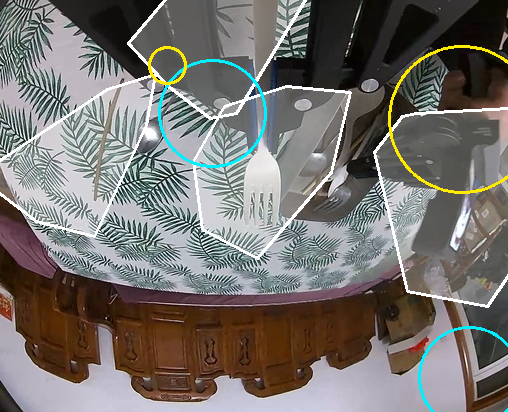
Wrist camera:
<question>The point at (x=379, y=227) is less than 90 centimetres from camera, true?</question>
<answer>yep</answer>
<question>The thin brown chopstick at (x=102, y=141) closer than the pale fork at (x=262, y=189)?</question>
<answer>nope</answer>
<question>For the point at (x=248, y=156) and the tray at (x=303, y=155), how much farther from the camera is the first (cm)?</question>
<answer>4.9 centimetres</answer>
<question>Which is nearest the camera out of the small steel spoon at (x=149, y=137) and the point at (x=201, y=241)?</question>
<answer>the small steel spoon at (x=149, y=137)</answer>
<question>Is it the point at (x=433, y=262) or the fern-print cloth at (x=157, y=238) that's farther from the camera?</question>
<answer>the point at (x=433, y=262)</answer>
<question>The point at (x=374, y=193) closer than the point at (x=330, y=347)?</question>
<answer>yep</answer>
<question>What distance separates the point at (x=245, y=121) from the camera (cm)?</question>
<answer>9.2 centimetres</answer>
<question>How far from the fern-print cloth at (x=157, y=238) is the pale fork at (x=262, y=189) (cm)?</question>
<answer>31.7 centimetres</answer>
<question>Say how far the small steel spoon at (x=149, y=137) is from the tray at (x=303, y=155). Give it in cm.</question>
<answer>17.6 centimetres</answer>
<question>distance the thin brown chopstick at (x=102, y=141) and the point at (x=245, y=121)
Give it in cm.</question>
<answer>22.5 centimetres</answer>
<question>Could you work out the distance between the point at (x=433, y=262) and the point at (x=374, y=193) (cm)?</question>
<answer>170.4 centimetres</answer>
